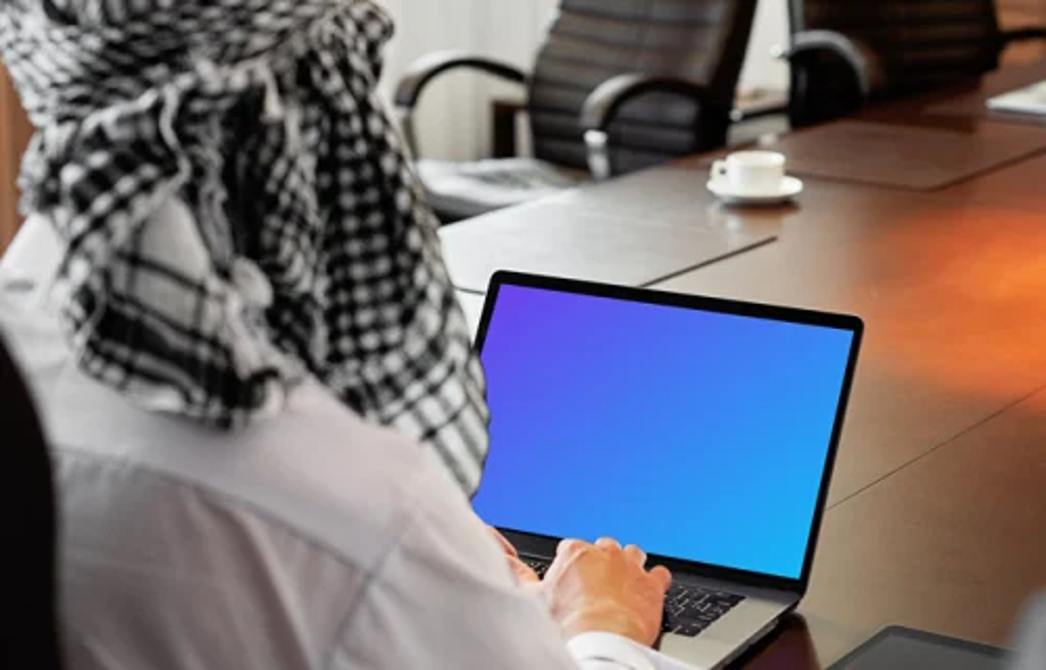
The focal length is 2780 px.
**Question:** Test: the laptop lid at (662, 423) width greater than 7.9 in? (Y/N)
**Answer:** Y

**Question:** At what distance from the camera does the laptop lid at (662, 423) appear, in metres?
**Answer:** 2.810 m

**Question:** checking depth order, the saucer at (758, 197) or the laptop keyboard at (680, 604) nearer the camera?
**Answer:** the laptop keyboard

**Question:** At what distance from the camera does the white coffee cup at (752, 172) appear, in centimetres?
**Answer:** 415.0 cm

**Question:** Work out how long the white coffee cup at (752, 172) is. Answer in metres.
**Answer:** 0.106 m

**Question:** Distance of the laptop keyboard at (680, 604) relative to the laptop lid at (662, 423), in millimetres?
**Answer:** 211 mm

